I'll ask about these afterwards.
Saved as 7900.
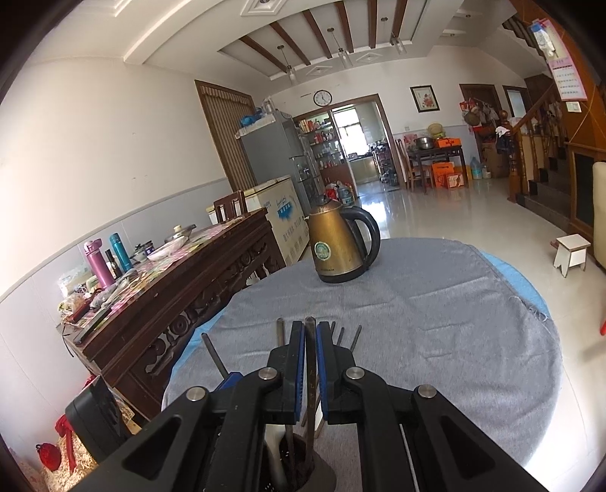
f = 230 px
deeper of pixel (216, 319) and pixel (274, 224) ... pixel (274, 224)
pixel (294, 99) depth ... 13 ft
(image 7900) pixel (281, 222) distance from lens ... 7 ft
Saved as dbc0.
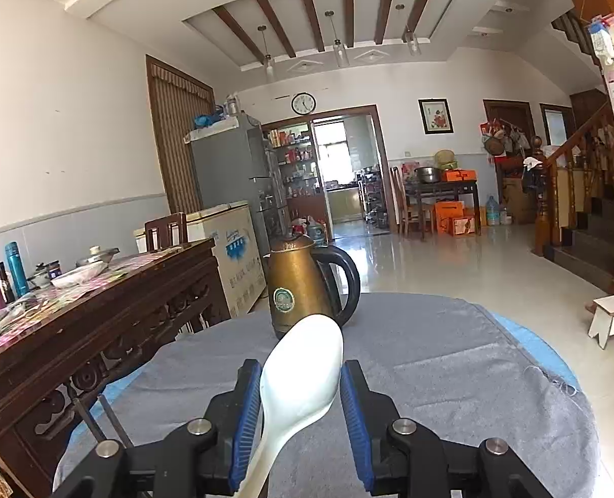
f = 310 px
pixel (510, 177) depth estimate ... 14 ft
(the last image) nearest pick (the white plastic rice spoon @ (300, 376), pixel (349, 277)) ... the white plastic rice spoon @ (300, 376)
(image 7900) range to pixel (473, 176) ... 11 ft
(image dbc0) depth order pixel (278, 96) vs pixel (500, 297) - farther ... pixel (278, 96)
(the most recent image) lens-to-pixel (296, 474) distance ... 1 ft
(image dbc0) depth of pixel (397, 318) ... 2 ft
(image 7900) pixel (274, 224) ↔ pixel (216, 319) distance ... 5 ft
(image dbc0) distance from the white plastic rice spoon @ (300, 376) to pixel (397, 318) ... 2 ft
